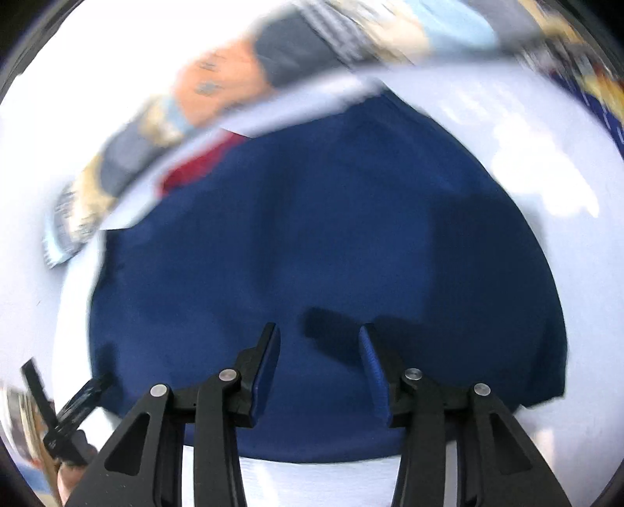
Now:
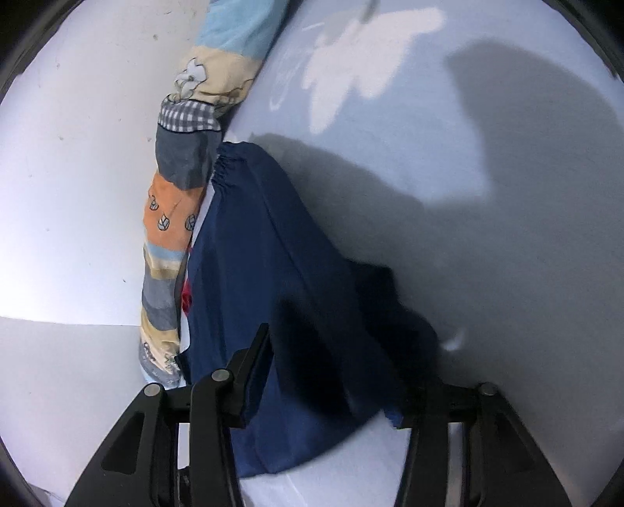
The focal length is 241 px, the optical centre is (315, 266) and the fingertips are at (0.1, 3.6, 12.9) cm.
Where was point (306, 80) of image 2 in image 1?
[495, 134]
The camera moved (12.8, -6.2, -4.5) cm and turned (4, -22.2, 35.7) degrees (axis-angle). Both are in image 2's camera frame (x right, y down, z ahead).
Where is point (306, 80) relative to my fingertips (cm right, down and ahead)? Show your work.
In image 1: (495, 134)
Lens distortion: too large to triangulate
Estimated depth ≈ 16.3 cm
Right of the camera ≈ -0.8 cm
Down from the camera ≈ -16.2 cm
From the fingertips = (right, down, depth) - fingertips = (-0.8, -16.2, 16.3) - (0.1, 3.6, 12.9) = (-0.9, -19.8, 3.4) cm
Between the fingers? no
